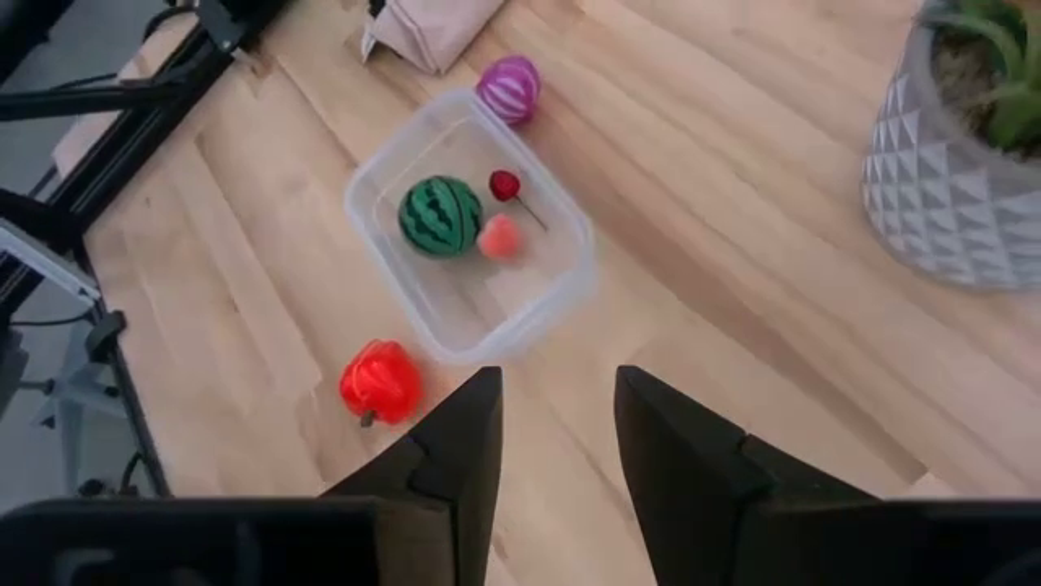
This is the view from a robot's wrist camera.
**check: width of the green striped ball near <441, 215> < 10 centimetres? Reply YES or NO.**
YES

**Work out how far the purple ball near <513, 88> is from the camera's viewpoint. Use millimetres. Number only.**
398

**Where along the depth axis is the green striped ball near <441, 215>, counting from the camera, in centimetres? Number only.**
36.9

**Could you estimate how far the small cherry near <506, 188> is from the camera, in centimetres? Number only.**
40.4

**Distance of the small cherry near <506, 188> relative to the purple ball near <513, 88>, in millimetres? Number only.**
74

